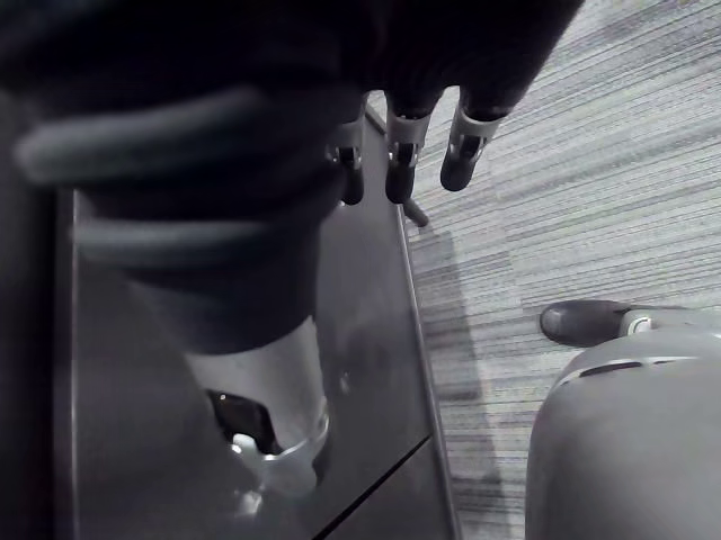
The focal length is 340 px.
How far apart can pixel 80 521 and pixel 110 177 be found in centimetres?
11.3

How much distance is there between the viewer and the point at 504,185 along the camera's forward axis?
0.604 meters

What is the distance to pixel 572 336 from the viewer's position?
0.514 m

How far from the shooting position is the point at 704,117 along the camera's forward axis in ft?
1.532

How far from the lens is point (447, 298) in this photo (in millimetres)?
636

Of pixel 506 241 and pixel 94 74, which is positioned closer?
pixel 94 74

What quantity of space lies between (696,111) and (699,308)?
28.2cm

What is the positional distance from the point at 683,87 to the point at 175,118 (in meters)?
0.723

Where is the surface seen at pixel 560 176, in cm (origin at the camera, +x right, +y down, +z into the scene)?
(34.3, -17.5, 55.8)

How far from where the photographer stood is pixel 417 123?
13.0 centimetres

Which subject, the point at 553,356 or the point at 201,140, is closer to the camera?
the point at 201,140

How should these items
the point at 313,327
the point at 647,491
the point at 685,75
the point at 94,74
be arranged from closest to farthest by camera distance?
the point at 94,74 < the point at 313,327 < the point at 647,491 < the point at 685,75

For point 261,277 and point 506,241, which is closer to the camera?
point 261,277

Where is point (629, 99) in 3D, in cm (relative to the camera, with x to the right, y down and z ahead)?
(42.8, -28.3, 51.9)

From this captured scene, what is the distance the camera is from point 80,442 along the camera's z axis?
0.340 ft

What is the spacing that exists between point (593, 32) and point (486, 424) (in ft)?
2.230

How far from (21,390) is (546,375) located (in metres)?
0.606

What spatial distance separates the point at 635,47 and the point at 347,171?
0.667 meters

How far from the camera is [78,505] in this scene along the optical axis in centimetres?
9.9

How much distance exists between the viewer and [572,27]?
1.874ft

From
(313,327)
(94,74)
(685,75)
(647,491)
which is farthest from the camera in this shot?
(685,75)

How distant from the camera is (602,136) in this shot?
534 mm

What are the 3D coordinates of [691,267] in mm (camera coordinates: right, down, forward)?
(466, -21, 460)
